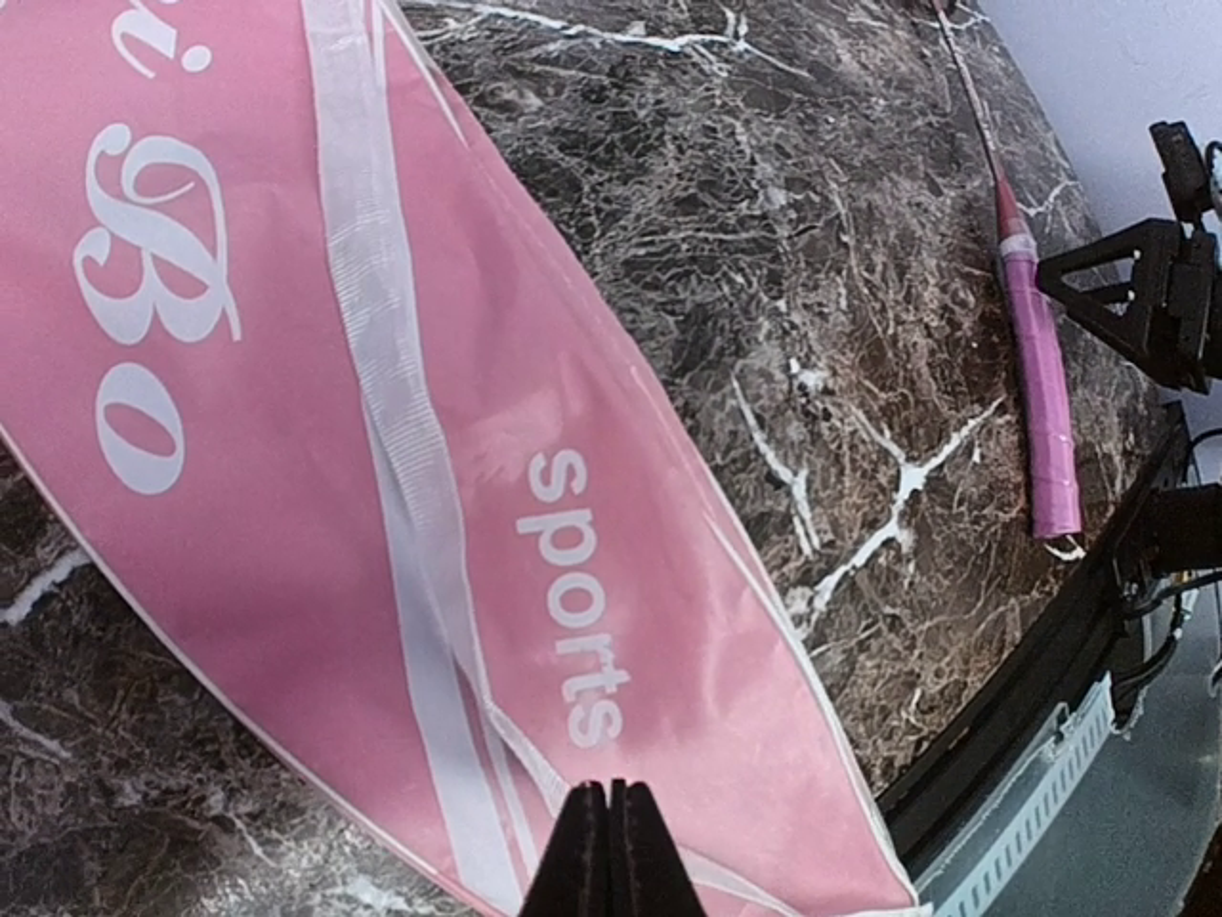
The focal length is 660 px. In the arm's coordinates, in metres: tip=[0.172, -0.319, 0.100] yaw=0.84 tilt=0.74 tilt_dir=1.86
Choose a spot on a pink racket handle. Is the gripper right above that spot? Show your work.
Pink racket handle: pixel (1051, 430)
Where the gripper would land: (488, 725)
Error right in the image ≈ 0.294 m
Error up in the image ≈ 0.102 m
Image right, in the arm's axes = (cos(yaw), sin(yaw)) = (cos(0.84), sin(0.84)) = (0.667, 0.745)
Image up, in the arm's axes = (-sin(yaw), cos(yaw)) = (-0.745, 0.667)
Move = error right × image right + error up × image up = 0.294 × (0.667, 0.745) + 0.102 × (-0.745, 0.667) = (0.120, 0.287) m
Goal = tip + move = (0.172, -0.319) + (0.120, 0.287) = (0.292, -0.032) m
Length of the move = √(0.120² + 0.287²) = 0.311 m
Lined up (within 0.02 m)? 0.311 ≥ 0.02, so no
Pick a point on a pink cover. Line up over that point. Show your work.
Pink cover: pixel (325, 392)
Where the gripper would land: (488, 725)
Error right in the image ≈ -0.042 m
Error up in the image ≈ 0.083 m
Image right, in the arm's axes = (cos(yaw), sin(yaw)) = (cos(0.84), sin(0.84)) = (0.667, 0.745)
Image up, in the arm's axes = (-sin(yaw), cos(yaw)) = (-0.745, 0.667)
Move = error right × image right + error up × image up = -0.042 × (0.667, 0.745) + 0.083 × (-0.745, 0.667) = (-0.090, 0.024) m
Goal = tip + move = (0.172, -0.319) + (-0.090, 0.024) = (0.082, -0.295) m
Length of the move = √((-0.090)² + 0.024²) = 0.093 m
Lined up to begin with (within 0.02 m)? 0.093 ≥ 0.02, so no
